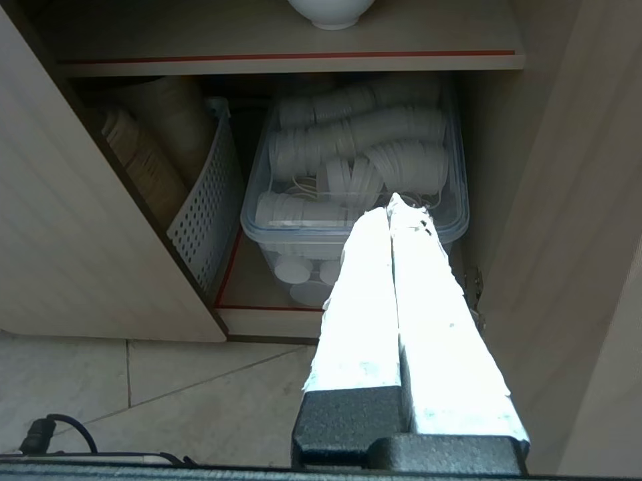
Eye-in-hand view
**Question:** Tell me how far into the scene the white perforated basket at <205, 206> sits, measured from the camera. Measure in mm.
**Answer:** 706 millimeters.

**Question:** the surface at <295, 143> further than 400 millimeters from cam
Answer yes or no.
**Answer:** Yes.

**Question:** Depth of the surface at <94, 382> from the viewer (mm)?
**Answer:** 791 millimeters.

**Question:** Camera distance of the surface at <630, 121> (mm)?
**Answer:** 230 millimeters.

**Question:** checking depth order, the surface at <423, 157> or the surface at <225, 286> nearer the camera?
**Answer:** The surface at <423, 157>.

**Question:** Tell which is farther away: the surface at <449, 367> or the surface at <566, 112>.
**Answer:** The surface at <566, 112>.

